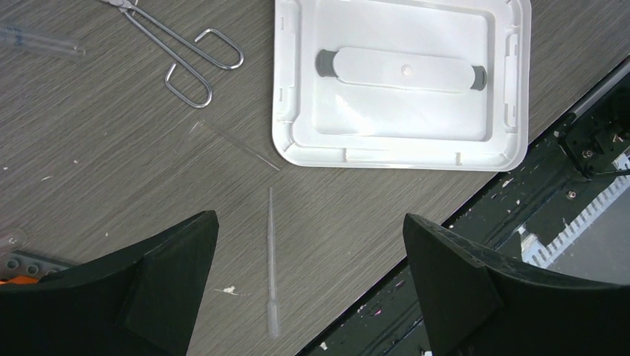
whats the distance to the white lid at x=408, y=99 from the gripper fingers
About 0.256 m.
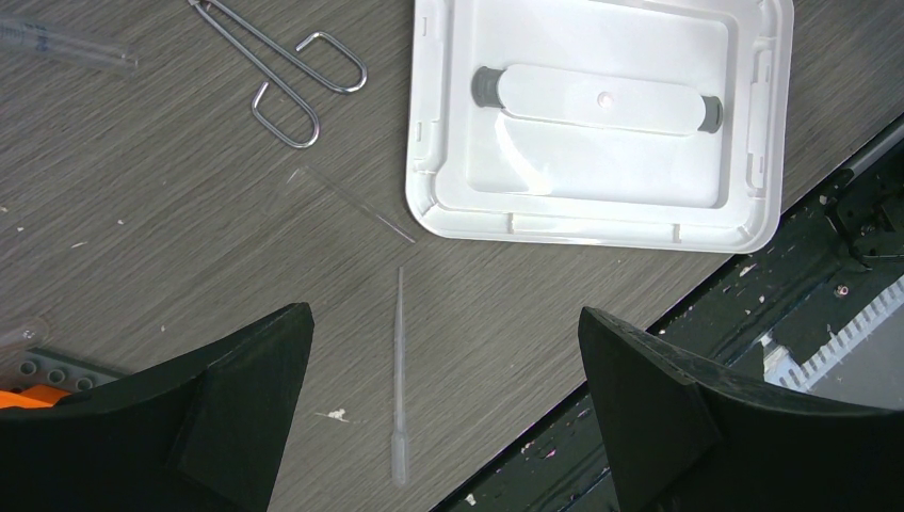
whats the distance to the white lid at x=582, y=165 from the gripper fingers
About 0.236 m.
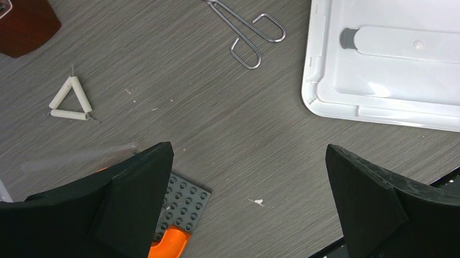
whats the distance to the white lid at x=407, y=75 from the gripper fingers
About 0.296 m.
